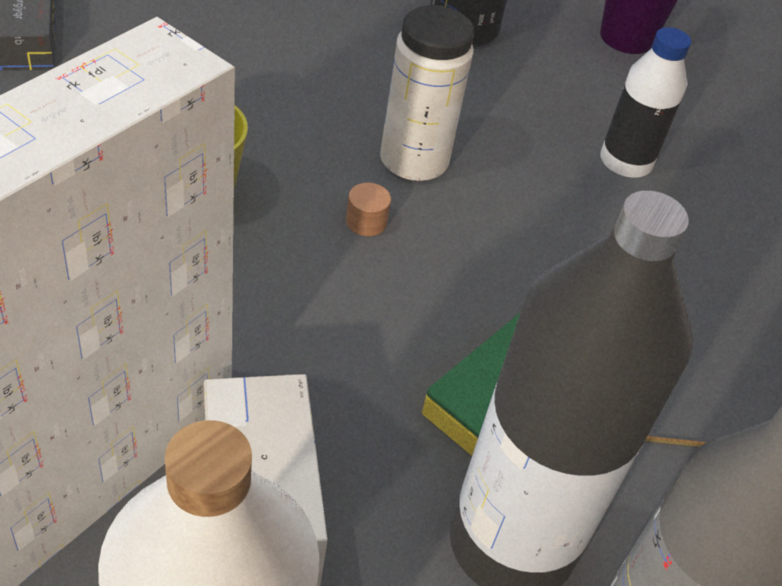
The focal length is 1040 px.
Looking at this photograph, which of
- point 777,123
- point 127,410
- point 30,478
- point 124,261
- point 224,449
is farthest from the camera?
point 777,123

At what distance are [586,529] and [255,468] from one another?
0.666 feet

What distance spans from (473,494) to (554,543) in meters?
0.056

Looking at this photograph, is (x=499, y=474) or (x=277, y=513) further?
(x=499, y=474)

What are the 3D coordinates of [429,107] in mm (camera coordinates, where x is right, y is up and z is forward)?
(32, 153, 861)

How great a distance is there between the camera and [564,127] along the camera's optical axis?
1006 mm

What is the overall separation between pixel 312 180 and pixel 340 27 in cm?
23.3

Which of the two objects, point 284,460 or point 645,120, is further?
point 645,120

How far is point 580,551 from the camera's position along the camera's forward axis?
25.53 inches

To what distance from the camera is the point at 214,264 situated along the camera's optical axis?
615 millimetres

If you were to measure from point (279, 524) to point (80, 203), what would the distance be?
18.7cm

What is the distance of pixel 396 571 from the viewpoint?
68.0 cm

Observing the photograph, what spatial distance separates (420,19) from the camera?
838 millimetres

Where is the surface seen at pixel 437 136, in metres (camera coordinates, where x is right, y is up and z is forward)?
(0.039, 0.133, 0.887)

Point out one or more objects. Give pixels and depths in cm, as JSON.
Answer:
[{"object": "bottle", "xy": [575, 400], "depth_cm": 51.5}, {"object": "cylinder", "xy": [368, 209], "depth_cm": 85.6}]

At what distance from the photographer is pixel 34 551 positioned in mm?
635

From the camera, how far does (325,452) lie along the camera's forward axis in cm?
73.3

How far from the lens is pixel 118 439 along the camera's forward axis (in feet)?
2.102
